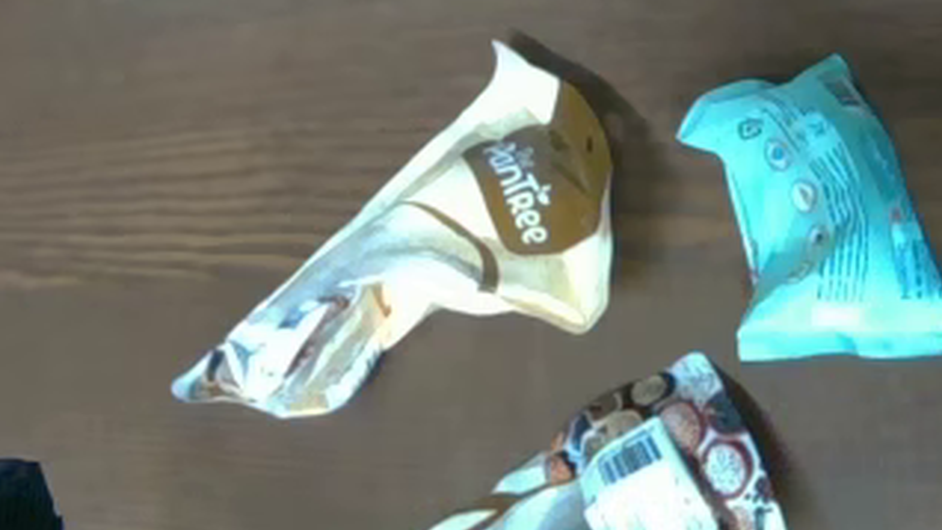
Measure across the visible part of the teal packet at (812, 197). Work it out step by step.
Physical size ≈ 10.2 cm
Endpoints: (782, 86), (856, 354)
Size in pixels = √((856 - 782)² + (354 - 86)²) = 278 px
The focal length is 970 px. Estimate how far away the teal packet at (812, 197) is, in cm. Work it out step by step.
Distance = focal length × physical size / size in pixels = 970 × 10.2 / 278 = 35.6 cm
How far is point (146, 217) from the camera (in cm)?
50.3
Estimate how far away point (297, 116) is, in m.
0.490
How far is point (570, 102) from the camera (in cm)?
41.2
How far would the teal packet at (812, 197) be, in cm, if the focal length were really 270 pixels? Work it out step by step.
Distance = focal length × physical size / size in pixels = 270 × 10.2 / 278 = 9.9 cm
